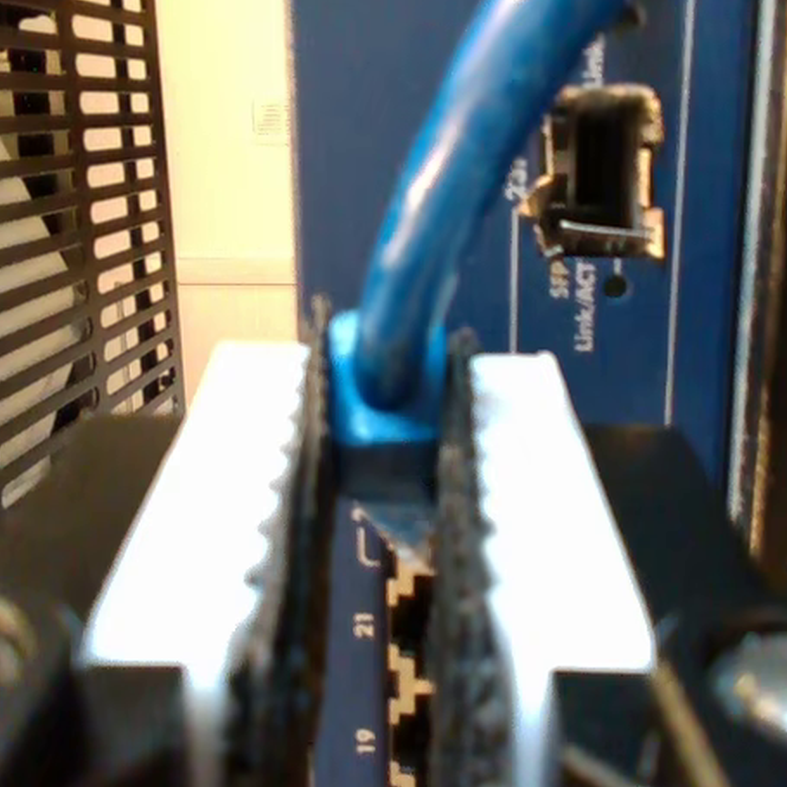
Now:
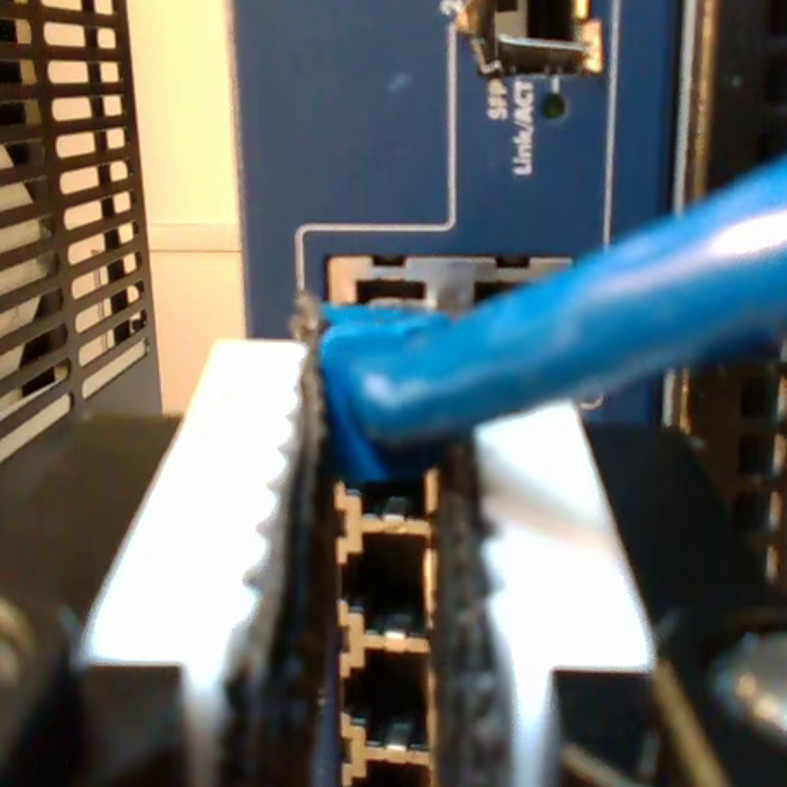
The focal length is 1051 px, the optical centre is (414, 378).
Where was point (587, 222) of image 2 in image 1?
[647, 399]
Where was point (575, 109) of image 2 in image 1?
[636, 290]
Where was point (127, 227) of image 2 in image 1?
[158, 287]
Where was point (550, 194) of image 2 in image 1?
[611, 370]
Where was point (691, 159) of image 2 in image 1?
[755, 352]
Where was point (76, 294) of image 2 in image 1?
[108, 357]
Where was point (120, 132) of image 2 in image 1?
[152, 193]
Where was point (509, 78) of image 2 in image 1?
[571, 259]
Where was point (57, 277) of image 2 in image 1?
[90, 342]
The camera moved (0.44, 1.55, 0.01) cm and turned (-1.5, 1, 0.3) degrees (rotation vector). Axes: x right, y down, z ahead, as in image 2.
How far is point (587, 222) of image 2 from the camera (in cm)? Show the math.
Match in image 1: (647, 399)
Lens distortion: small
Without the rotation = (647, 399) rotated by (1.5, -1, -0.3) degrees = (628, 370)
Disparity in y = 370 − 222 = 148 px
Pixels from centre = 370 − 378 = -8 px
Depth = (focal length × move down − pixels from centre × move ahead) / disparity = (1051 × 1.55 − (-8) × 0.01) / 148 = (1629.05 − (-0.08)) / 148 = 1629.13 / 148 = 11.0 cm
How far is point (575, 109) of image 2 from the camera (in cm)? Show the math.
Match in image 1: (636, 290)
Lens distortion: small
Without the rotation = (636, 290) rotated by (1.5, -1, -0.3) degrees = (617, 261)
Disparity in y = 261 − 109 = 152 px
Pixels from centre = 261 − 378 = -117 px
Depth = (focal length × move down − pixels from centre × move ahead) / disparity = (1051 × 1.55 − (-117) × 0.01) / 152 = (1629.05 − (-1.17)) / 152 = 1630.22 / 152 = 10.7 cm
